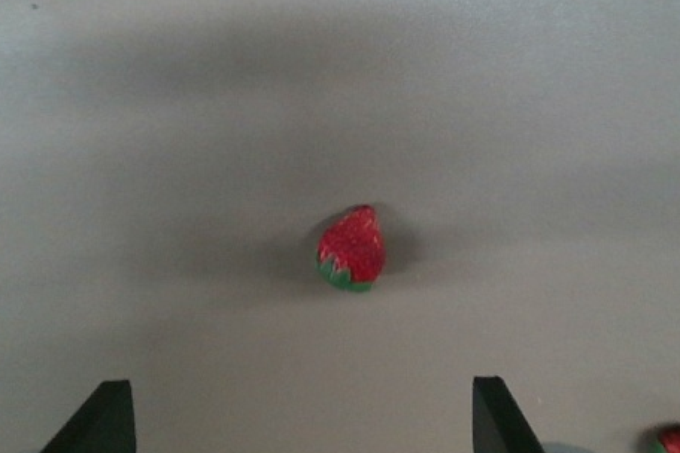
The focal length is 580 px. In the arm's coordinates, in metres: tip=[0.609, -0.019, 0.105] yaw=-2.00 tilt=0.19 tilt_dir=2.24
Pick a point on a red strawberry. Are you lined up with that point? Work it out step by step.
Red strawberry: pixel (349, 245)
Where the gripper would land: (334, 254)
Offset right in the picture ≈ 0.007 m
Offset up in the picture ≈ 0.003 m
Picture right, in the arm's axes = (cos(yaw), sin(yaw)) = (cos(-2.00), sin(-2.00)) = (-0.416, -0.909)
Picture up, in the arm's axes = (-sin(yaw), cos(yaw)) = (0.909, -0.416)
Move = offset right × picture right + offset up × picture up = 0.007 × (-0.416, -0.909) + 0.003 × (0.909, -0.416) = (0.000, -0.008) m
Goal = tip + move = (0.609, -0.019) + (0.000, -0.008) = (0.609, -0.027) m
Length of the move = √(0.000² + (-0.008)²) = 0.008 m
Lined up (within 0.02 m)? 0.008 < 0.02, so yes
